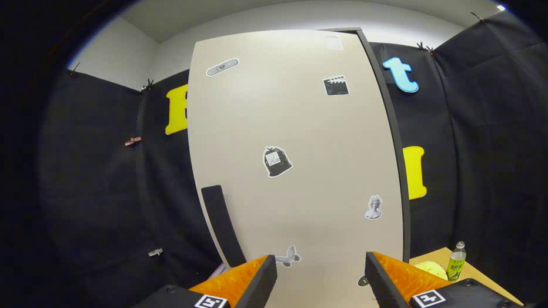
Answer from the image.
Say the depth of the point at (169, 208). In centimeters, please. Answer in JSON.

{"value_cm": 80.2}

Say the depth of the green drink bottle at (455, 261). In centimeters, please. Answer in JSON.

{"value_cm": 31.5}

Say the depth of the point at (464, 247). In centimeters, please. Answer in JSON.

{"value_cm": 56.7}

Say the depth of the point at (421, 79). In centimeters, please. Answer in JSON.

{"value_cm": 77.0}

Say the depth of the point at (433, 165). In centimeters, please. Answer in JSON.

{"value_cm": 74.9}

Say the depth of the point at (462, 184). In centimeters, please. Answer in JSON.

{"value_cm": 67.1}

